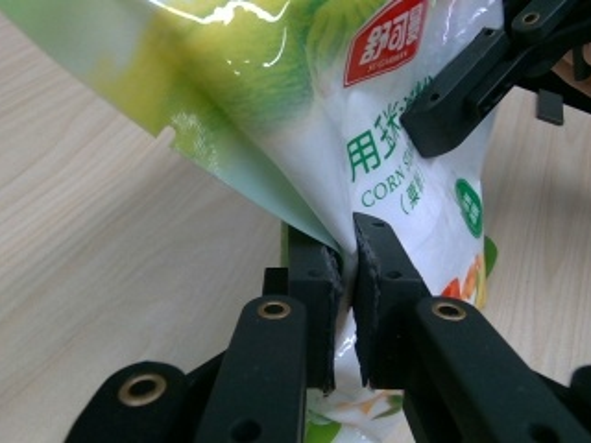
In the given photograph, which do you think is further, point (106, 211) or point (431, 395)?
point (106, 211)

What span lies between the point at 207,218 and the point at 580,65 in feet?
0.61

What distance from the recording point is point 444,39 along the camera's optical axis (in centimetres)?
12.7

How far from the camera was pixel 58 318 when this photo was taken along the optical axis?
0.584ft

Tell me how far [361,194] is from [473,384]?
60mm

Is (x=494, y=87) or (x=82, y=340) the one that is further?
(x=82, y=340)

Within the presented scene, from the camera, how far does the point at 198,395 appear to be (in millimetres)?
61

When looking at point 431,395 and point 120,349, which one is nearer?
point 431,395

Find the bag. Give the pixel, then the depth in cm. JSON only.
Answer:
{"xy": [390, 139], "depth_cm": 11.0}

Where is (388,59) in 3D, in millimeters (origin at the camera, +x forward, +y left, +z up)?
(97, -23, 40)

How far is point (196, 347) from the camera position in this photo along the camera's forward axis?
0.18 meters

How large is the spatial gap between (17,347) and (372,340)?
0.16 meters

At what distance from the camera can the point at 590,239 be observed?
24.3cm

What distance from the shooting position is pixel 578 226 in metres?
0.25

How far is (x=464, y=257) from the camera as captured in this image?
147mm

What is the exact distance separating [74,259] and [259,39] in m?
0.17

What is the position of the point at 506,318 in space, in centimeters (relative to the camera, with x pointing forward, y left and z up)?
(20.3, -10.8, -5.0)

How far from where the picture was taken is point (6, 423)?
0.499ft
